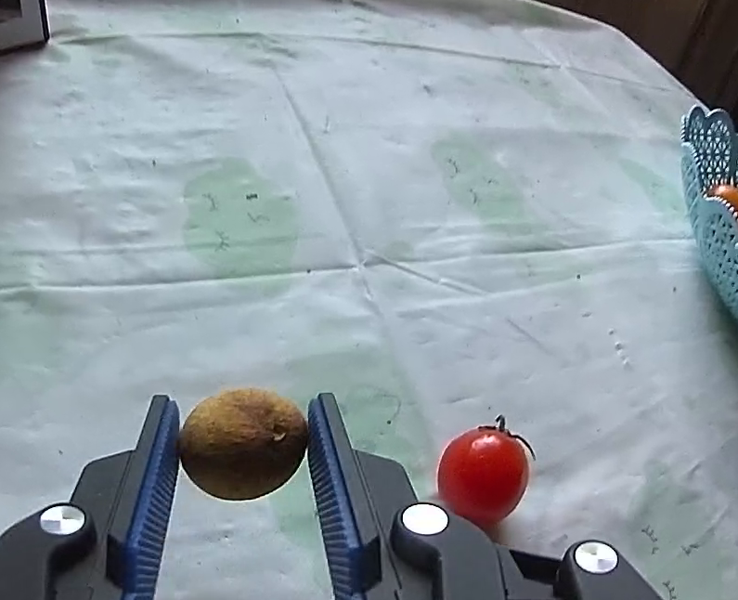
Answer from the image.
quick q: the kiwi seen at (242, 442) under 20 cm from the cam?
Yep.
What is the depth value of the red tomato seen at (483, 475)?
14.9 cm.
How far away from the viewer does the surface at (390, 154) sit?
26.7 cm.
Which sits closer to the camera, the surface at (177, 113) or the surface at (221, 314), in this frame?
The surface at (221, 314).
